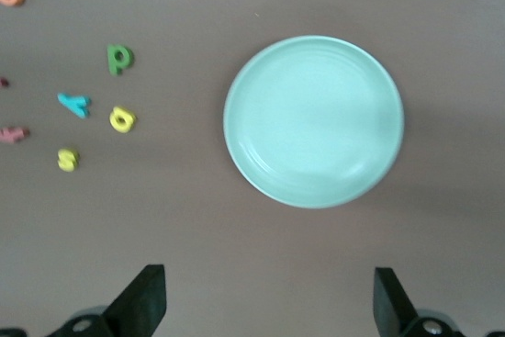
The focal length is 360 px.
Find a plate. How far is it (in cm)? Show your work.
Position in the image: (315, 112)
Endpoints: (223, 122), (403, 122)
Apparent size = 403 − 223 = 180 px
Actual size ≈ 20.0 cm
Distance from the camera = focal length × actual size / apparent size = 360 × 20.0 / 180 = 40.0 cm
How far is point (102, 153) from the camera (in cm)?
44.1
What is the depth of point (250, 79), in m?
0.390
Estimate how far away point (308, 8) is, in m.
0.383
